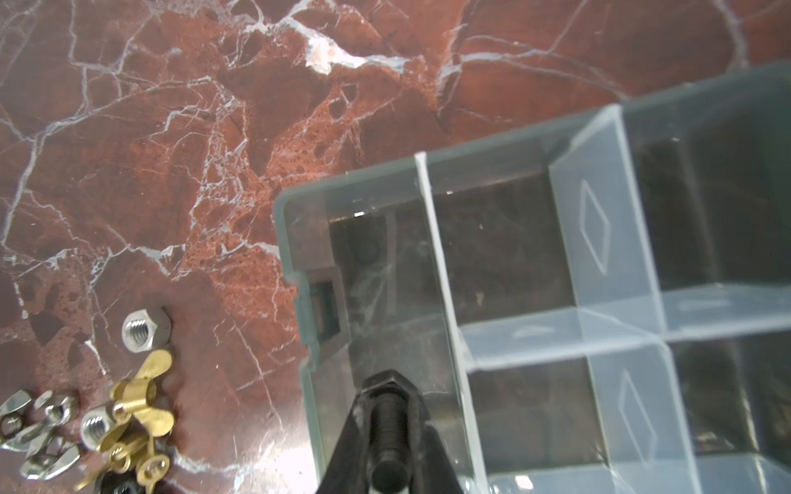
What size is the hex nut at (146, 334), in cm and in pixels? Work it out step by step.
Real span ≈ 2.4 cm
Edge pixels: (143, 309), (149, 350)
Span in pixels = √((149 − 143)² + (350 − 309)²) = 41 px
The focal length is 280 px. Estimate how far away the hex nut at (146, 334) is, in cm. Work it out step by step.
Depth = focal length × real span ÷ span in pixels = 280 × 2.4 ÷ 41 = 16.4 cm
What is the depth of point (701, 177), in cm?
13.7
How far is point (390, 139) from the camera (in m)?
0.164
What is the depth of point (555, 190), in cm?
14.6
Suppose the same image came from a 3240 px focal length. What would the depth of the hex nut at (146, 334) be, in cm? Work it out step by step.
Depth = focal length × real span ÷ span in pixels = 3240 × 2.4 ÷ 41 = 189.7 cm
